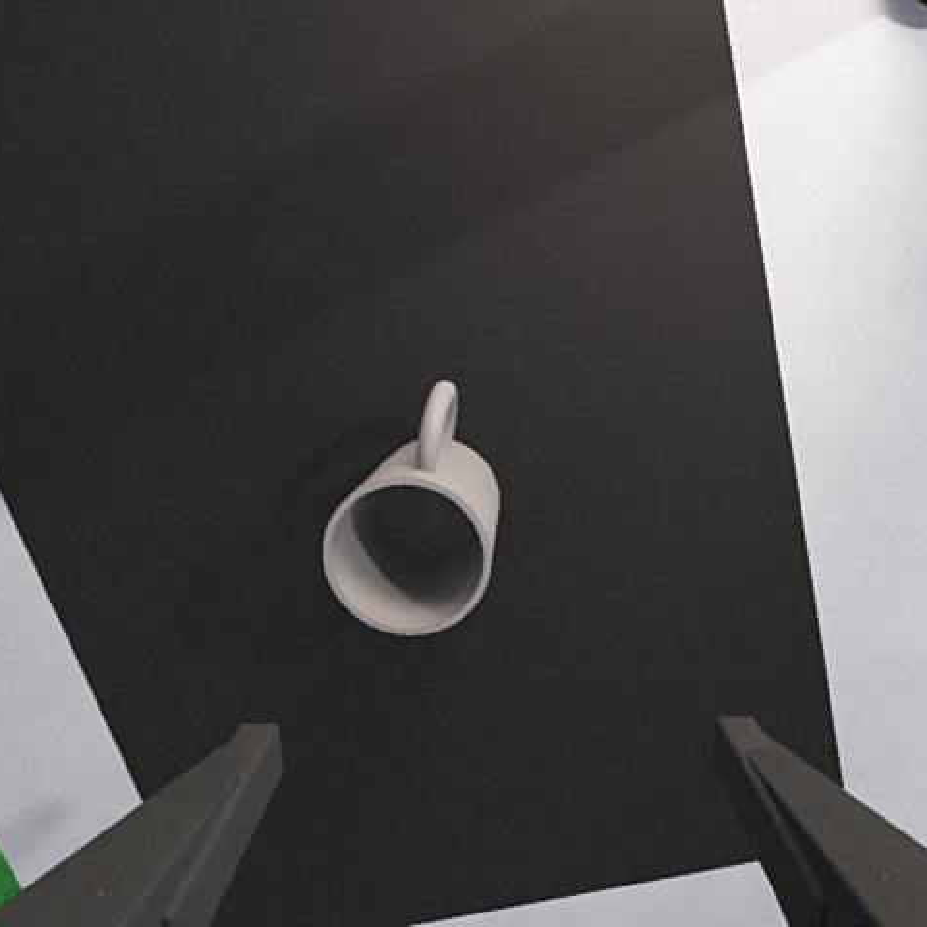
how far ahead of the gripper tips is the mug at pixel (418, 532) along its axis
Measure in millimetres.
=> 222 mm.
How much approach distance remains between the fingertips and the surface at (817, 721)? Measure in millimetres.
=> 217 mm.
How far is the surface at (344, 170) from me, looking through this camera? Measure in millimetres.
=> 300 mm.
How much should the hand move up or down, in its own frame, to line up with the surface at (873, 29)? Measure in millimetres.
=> 217 mm up.
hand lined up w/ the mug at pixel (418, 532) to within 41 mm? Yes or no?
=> No.
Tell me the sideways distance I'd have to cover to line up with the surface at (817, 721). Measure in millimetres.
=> 195 mm to the right.
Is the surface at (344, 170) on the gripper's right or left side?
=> Left.
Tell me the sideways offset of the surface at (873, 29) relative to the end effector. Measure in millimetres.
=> 179 mm to the right.
